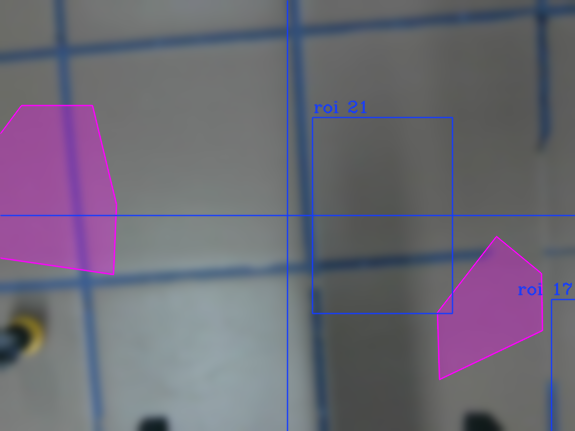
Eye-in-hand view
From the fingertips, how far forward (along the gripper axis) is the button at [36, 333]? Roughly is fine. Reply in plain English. Looks like 34 centimeters.
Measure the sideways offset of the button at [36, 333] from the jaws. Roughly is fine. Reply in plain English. My estimate is 27 centimeters left.
